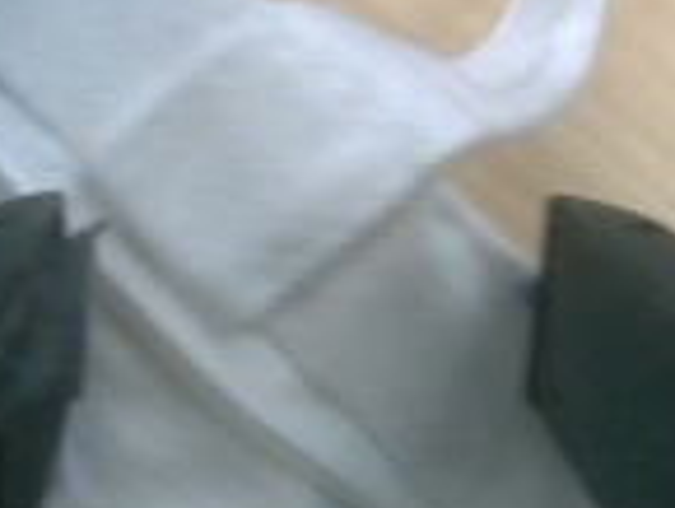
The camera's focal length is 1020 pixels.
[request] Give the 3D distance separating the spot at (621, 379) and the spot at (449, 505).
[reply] 0.08 m
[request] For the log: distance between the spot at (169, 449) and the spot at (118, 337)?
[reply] 0.02 m
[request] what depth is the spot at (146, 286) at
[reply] 0.18 m
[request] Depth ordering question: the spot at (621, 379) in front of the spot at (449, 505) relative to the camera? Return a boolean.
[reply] true
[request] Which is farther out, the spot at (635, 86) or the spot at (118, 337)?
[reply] the spot at (635, 86)
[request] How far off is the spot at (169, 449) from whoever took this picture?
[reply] 0.17 m
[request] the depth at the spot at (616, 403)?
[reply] 0.10 m
